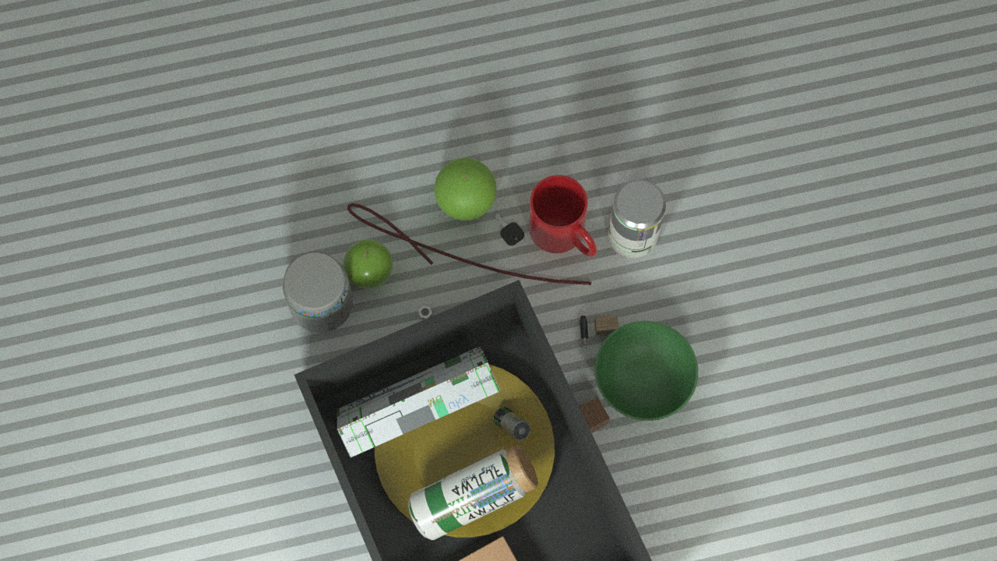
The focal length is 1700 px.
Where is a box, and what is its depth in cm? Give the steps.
Pixel: (415, 401)
Endpoints: (340, 434), (490, 368)
Size in the image = sqrt((490 - 340)^2 + (434 - 368)^2) = 164 px
Real size ≈ 19.7 cm
Depth = focal length * real size / size in the image = 1700 * 19.7 / 164 = 204.2 cm
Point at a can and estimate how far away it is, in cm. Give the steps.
Pixel: (636, 218)
Endpoints: (611, 212), (660, 225)
Size in the image = sqrt((660 - 611)^2 + (225 - 212)^2) = 51 px
Real size ≈ 6.3 cm
Depth = focal length * real size / size in the image = 1700 * 6.3 / 51 = 210.0 cm
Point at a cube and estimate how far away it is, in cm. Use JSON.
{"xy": [594, 414], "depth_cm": 214.3}
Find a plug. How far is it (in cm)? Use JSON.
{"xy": [583, 329], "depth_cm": 220.1}
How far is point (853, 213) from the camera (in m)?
2.264
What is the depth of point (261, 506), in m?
2.137
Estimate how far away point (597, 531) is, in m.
2.125
